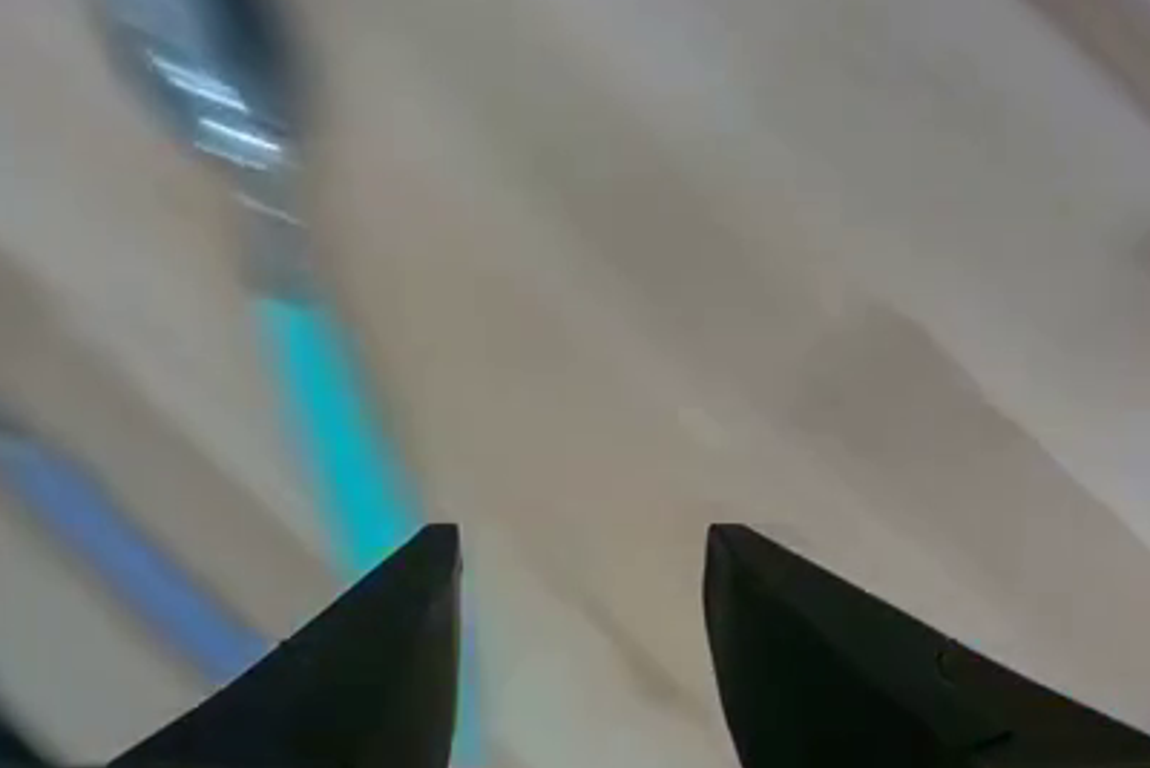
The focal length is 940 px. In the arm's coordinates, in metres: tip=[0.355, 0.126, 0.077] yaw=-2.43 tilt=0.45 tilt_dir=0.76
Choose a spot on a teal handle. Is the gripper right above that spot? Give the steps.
Teal handle: pixel (369, 504)
Spot straight below the gripper: (746, 378)
Error right in the picture ≈ -0.080 m
Error up in the picture ≈ -0.041 m
Picture right, in the arm's axes = (cos(yaw), sin(yaw)) = (cos(-2.43), sin(-2.43)) = (-0.757, -0.653)
Picture up, in the arm's axes = (-sin(yaw), cos(yaw)) = (0.653, -0.757)
Move = error right * picture right + error up * picture up = -0.080 * (-0.757, -0.653) + (-0.041) * (0.653, -0.757) = (0.034, 0.083) m
New position = tip + move = (0.355, 0.126) + (0.034, 0.083) = (0.389, 0.209) m
Length of the move = sqrt(0.034^2 + 0.083^2) = 0.090 m
Lined up (within 0.02 m)? 0.090 >= 0.02, so no
